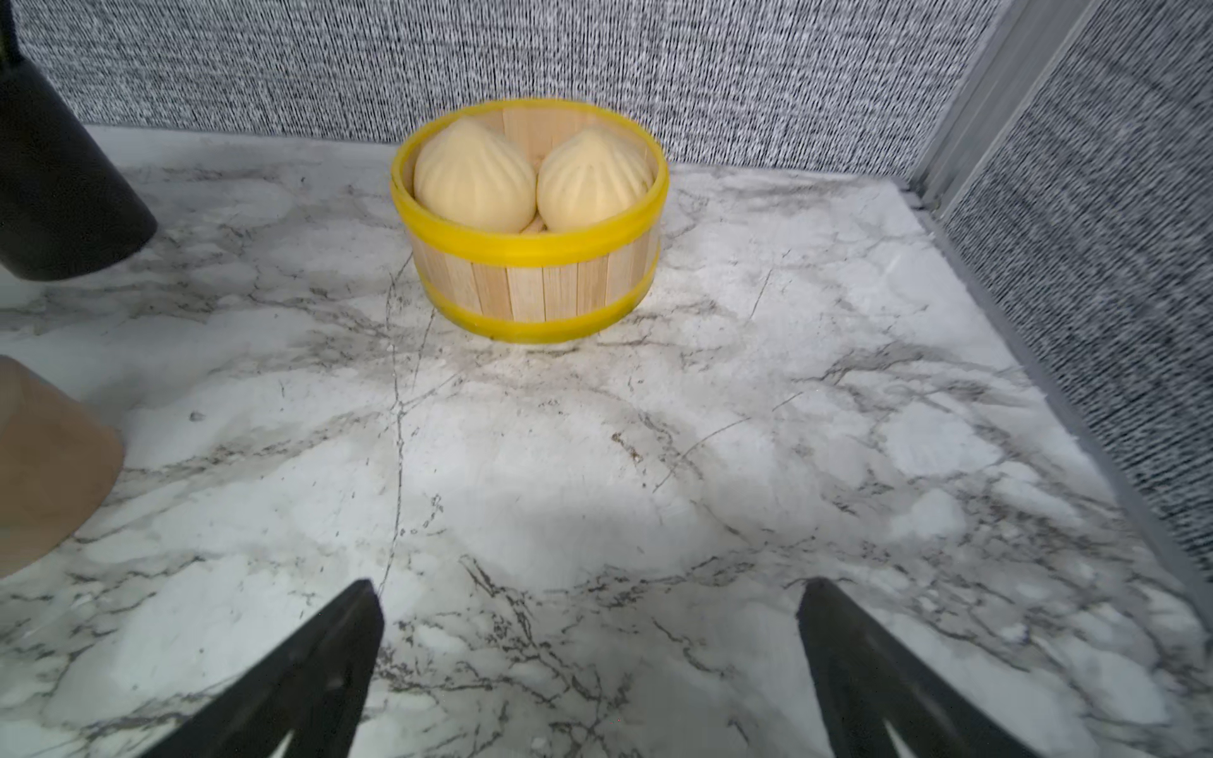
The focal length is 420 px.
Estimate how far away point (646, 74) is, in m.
0.342
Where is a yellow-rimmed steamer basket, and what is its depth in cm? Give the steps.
Location: (520, 288)
Edges: (404, 221), (657, 221)
Size in pixels = 657 - 404 = 253 px
Physical size ~ 13.1 cm
Depth = focal length * physical size / size in pixels = 420 * 13.1 / 253 = 21.7 cm
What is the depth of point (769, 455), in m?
0.204
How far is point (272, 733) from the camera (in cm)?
6.5
